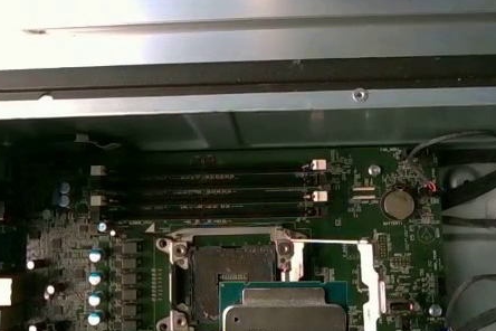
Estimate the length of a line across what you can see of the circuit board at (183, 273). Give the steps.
True size ≈ 28.3 cm
Edge pixels: (29, 285), (441, 255)
Size in the image = √((441 - 29)² + (285 - 255)²) = 413 px
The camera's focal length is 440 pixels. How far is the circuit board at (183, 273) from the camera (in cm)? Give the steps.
Distance = focal length · true size / size in the image = 440 · 28.3 / 413 = 30.2 cm
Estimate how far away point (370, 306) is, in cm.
24.6
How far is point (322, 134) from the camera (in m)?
0.266
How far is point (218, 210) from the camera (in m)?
0.304
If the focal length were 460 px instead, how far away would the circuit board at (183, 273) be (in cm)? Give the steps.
Distance = focal length · true size / size in the image = 460 · 28.3 / 413 = 31.5 cm
